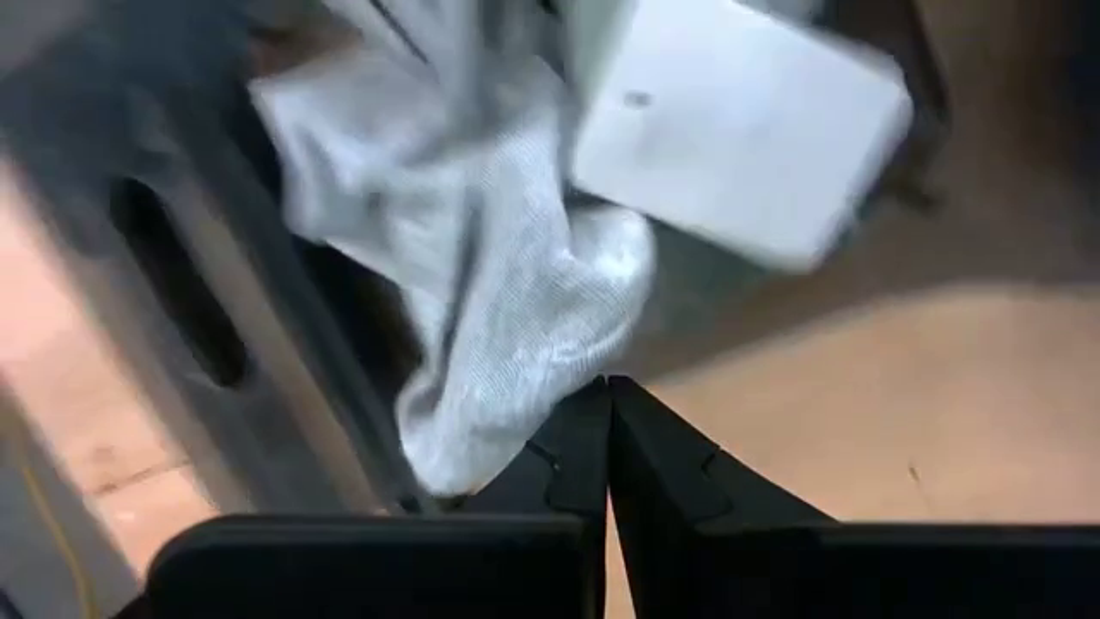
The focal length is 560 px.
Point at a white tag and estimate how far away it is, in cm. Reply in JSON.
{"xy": [746, 117], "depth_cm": 8.8}
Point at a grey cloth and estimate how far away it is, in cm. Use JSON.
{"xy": [418, 122], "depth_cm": 12.1}
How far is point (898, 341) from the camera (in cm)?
15.4
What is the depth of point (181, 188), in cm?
17.5
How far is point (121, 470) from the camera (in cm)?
24.1
